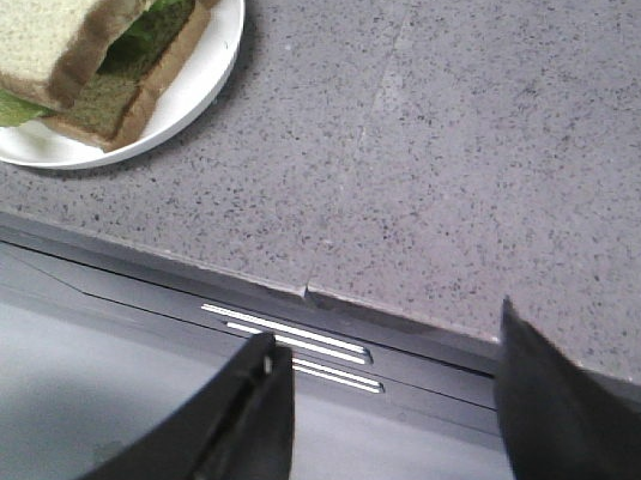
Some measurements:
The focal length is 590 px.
If the end effector should aim straight at the bread at (110, 114), what in-plane move is needed? (Unit: cm) A rough figure will do. Use a full sentence.
Answer:
The alignment correction needed for the bread at (110, 114) in the tool frame is 15cm to the left and 1cm up.
What's the along-axis gap between the gripper tips and the bread at (110, 114)? (Unit: cm) A rough figure will do. Use a full sentence.
Answer:
The remaining forward travel before the fingers are even with the bread at (110, 114) is 21cm.
Am I, at my fingertips, closer than 60cm to the white plate at (30, 145)? Return a boolean.
Answer:
True
